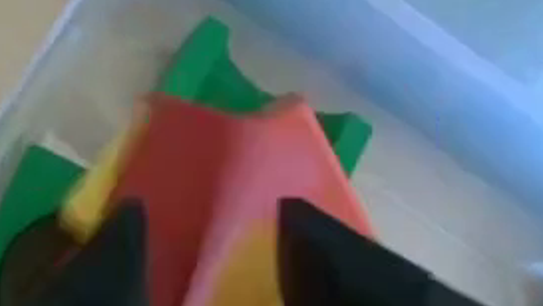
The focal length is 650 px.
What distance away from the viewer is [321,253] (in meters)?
0.09

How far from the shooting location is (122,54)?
206mm

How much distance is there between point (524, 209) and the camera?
0.790 ft

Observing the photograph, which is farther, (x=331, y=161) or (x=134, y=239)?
(x=331, y=161)

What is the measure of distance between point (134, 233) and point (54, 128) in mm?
119

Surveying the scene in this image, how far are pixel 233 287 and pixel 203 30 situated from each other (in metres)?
0.08

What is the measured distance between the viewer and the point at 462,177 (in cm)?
24.1

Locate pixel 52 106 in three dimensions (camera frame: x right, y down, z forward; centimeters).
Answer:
(-6.9, -1.5, 19.7)

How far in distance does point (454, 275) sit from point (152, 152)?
12.5 centimetres

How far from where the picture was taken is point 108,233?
89 millimetres

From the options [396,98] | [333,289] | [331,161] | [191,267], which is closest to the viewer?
[333,289]

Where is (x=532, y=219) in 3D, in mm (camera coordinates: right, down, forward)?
(86, 22, 240)

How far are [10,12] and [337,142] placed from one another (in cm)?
11.2

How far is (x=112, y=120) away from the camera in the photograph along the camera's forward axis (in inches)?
7.95

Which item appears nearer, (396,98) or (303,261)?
(303,261)

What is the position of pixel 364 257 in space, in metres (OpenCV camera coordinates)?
(0.011, 0.013, 0.085)

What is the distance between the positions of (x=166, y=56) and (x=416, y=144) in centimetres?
9.3

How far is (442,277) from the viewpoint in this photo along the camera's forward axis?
23.6 cm

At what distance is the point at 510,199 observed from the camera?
241 mm

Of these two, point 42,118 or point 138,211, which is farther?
point 42,118

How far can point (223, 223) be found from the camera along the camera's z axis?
15.4 cm

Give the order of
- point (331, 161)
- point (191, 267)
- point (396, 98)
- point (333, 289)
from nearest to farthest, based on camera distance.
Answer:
point (333, 289), point (191, 267), point (331, 161), point (396, 98)
